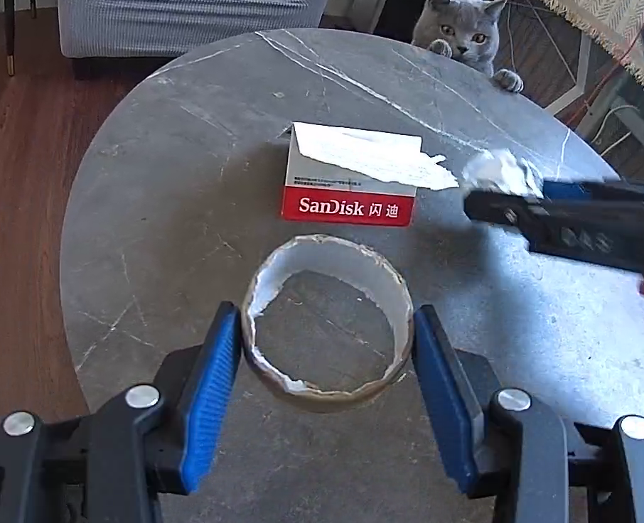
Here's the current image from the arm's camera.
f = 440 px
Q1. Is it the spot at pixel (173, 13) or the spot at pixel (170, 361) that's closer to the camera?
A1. the spot at pixel (170, 361)

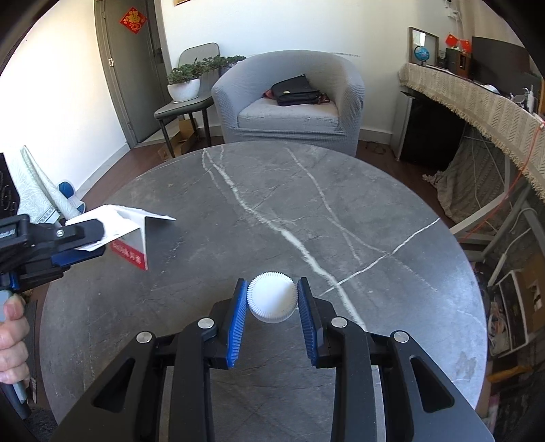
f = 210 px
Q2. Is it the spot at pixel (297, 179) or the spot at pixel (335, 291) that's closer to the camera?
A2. the spot at pixel (335, 291)

